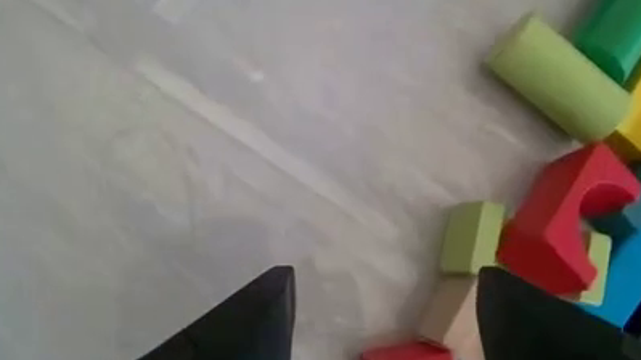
For the light green cylinder versus the light green cube at pixel <473, 235> in the camera frame, the vertical direction is up.
The direction the light green cylinder must move sideways to be horizontally centred in the image is left.
The direction the light green cube at pixel <473, 235> must move sideways to be horizontally centred in the image is left.
